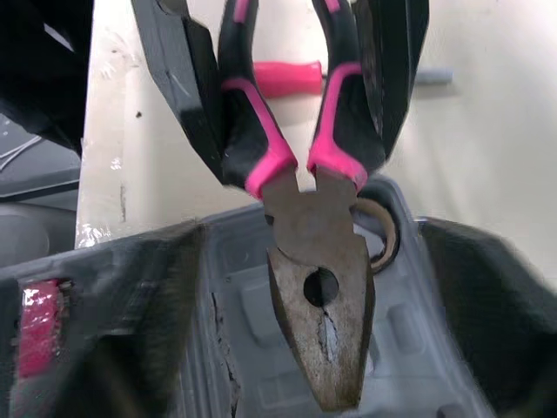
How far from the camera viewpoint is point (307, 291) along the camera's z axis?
0.086m

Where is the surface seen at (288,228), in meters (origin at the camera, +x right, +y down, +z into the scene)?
(0.002, 0.005, 0.090)

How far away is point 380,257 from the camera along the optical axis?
0.178 m

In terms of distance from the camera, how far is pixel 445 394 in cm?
15.5

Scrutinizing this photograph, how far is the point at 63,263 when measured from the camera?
0.179 metres

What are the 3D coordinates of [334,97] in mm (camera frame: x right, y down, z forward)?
(16, -33, 100)

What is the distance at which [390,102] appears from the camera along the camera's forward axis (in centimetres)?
9.0

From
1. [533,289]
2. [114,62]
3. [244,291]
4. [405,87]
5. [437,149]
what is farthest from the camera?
[114,62]

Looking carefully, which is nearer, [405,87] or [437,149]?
[405,87]

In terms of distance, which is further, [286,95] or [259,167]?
[286,95]

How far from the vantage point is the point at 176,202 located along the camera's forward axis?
0.682 ft

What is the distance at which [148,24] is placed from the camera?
8.5 centimetres

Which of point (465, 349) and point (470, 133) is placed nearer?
point (465, 349)

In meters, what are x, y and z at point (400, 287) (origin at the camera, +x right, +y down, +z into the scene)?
(0.062, 0.040, 0.173)

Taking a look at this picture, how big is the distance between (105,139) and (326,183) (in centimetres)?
19.2

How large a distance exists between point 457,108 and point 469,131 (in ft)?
0.061

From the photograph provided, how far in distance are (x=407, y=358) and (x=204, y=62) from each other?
0.509ft

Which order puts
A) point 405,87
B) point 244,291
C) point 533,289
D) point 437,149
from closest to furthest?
point 533,289 → point 405,87 → point 244,291 → point 437,149

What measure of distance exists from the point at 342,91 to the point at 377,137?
1.7cm

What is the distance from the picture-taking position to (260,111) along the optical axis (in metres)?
0.104

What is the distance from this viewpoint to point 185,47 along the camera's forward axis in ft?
0.280

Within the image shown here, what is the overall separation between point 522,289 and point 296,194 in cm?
5.5

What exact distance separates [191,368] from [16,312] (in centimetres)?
10.1
